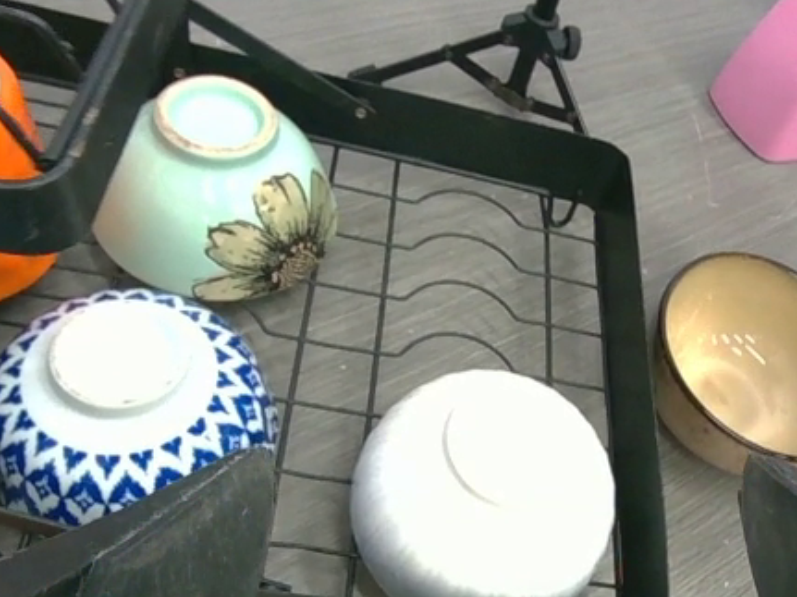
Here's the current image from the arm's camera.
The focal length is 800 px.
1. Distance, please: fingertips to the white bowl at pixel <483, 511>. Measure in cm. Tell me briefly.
Approximately 15.7 cm.
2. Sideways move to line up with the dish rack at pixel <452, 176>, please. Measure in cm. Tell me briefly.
Something like 3.7 cm to the left.
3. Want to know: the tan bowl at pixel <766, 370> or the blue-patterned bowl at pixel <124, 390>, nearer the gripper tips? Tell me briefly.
It would be the blue-patterned bowl.
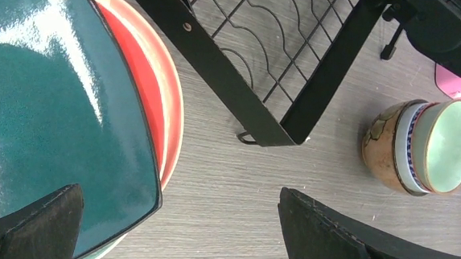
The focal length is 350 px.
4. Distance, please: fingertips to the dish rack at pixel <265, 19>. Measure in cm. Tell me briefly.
Approximately 32.1 cm.
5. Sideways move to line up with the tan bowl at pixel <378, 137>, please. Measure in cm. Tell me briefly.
Something like 25.7 cm to the right.
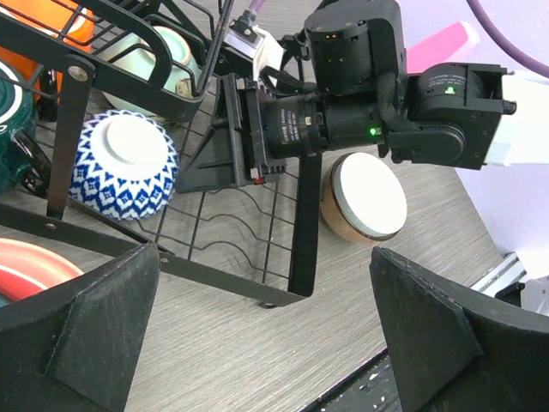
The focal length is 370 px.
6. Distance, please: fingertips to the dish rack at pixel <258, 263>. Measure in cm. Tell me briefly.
Approximately 29.3 cm.
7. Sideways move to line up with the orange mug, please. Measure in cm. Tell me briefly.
Something like 17.5 cm to the left.
